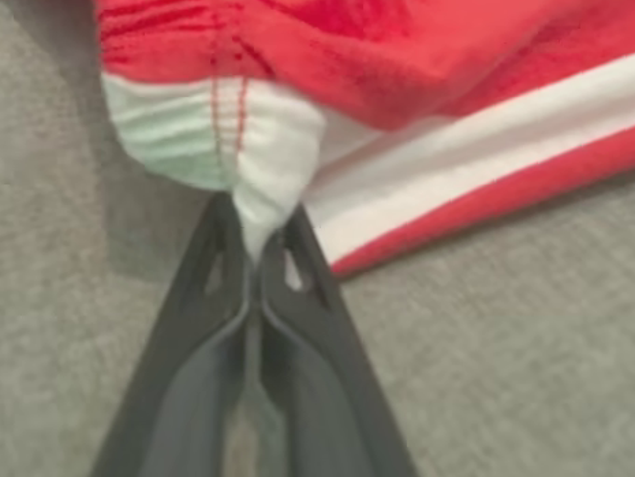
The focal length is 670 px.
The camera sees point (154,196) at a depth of 11.1 centimetres.
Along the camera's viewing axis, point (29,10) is 13.1 centimetres out.
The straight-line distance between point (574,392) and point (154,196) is 7.3 centimetres.
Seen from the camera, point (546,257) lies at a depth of 12.7 centimetres.
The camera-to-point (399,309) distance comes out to 11.2 centimetres.
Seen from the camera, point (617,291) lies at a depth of 12.6 centimetres.
